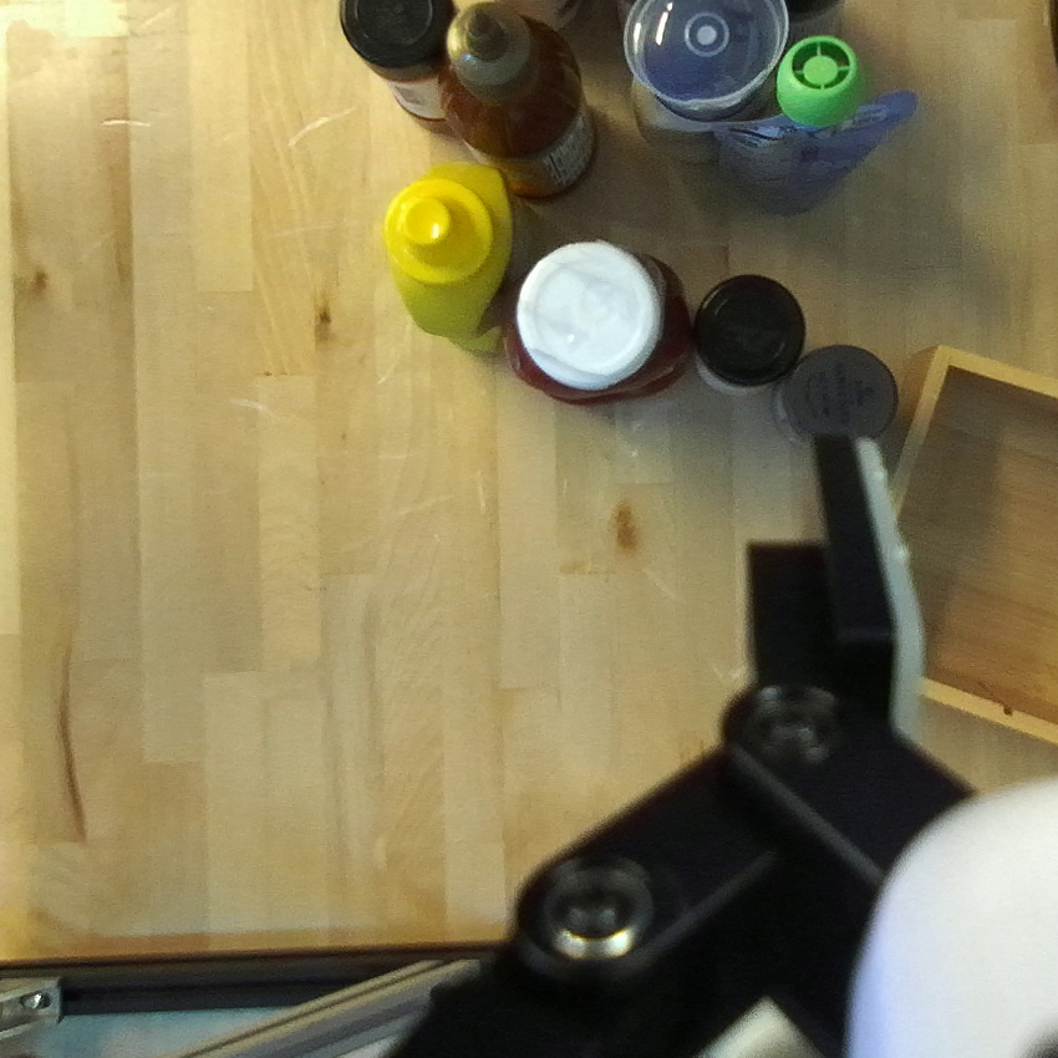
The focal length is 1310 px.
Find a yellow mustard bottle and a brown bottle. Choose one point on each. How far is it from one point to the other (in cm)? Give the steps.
Yellow mustard bottle: at (452, 229), depth ≈ 47.9 cm
Brown bottle: at (518, 112), depth ≈ 49.8 cm
Gap in the image plane ≈ 5.3 cm
Depth gap = 49.8 - 47.9 = 1.9 cm
Straight-line distance = √(gap in the image plane² + depth gap²) = √(5.3² + 1.9²) = 5.6 cm
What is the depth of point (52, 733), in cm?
62.2
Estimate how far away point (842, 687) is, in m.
0.121
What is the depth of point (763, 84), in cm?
49.2
